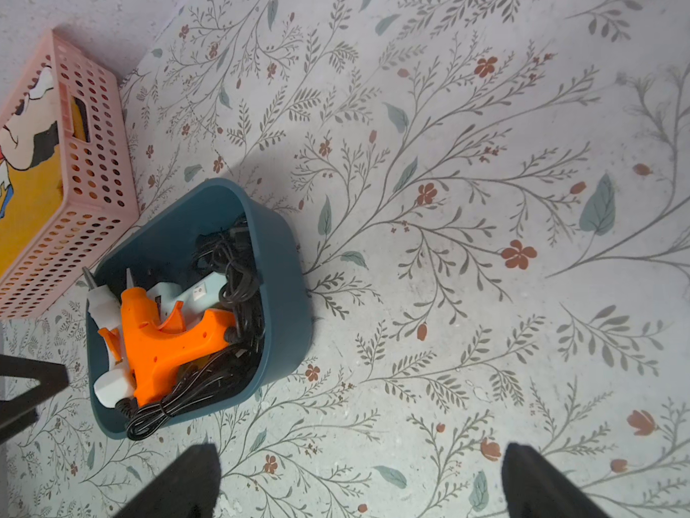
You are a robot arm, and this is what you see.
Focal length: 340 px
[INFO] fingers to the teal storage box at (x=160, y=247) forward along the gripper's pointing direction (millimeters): 250
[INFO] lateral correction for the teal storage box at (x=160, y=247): left
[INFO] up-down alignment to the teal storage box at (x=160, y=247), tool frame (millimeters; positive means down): 41
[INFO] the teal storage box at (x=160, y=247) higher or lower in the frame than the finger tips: higher
